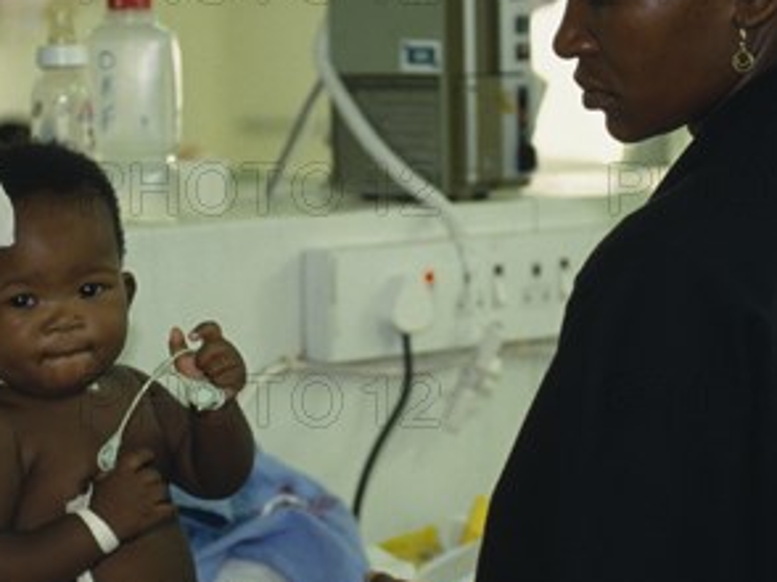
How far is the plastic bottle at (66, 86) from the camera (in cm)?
185.6
